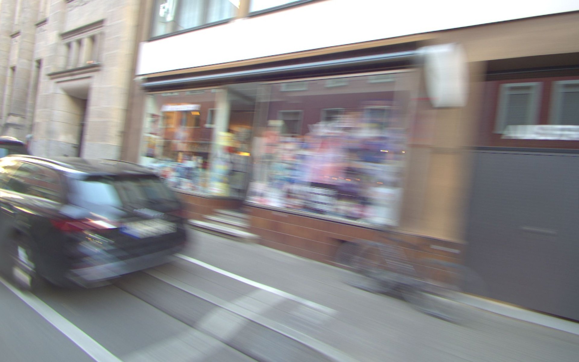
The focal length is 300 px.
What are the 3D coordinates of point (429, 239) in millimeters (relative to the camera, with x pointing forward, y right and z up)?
(4151, 1940, -673)

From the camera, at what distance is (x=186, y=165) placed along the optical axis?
8444 millimetres

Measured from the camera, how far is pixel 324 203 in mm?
5633

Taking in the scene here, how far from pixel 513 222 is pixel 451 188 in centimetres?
100

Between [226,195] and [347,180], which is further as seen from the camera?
[226,195]

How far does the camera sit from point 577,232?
4.03m

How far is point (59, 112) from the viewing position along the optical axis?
11.1 meters

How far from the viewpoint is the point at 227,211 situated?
7346mm

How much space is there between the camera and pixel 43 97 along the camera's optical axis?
14033mm

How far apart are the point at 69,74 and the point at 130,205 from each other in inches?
397

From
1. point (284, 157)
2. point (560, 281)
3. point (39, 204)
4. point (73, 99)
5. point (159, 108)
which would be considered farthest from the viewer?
point (73, 99)

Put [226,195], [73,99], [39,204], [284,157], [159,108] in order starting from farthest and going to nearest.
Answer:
[73,99] → [159,108] → [226,195] → [284,157] → [39,204]

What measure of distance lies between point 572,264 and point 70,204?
20.3 ft

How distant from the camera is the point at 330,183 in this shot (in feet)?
18.3

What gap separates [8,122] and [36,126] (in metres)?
3.66

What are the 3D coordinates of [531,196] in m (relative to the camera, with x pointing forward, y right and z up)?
(4.32, 3.49, -0.10)

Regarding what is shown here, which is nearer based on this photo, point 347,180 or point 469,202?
point 469,202

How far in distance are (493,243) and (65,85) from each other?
44.6ft

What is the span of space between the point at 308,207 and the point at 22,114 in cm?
1575

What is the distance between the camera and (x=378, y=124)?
573 cm

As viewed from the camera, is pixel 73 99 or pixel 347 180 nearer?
pixel 347 180

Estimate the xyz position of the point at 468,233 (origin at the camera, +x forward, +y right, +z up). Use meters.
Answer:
(4.69, 2.80, -0.67)

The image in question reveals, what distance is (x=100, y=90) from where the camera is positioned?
927 cm
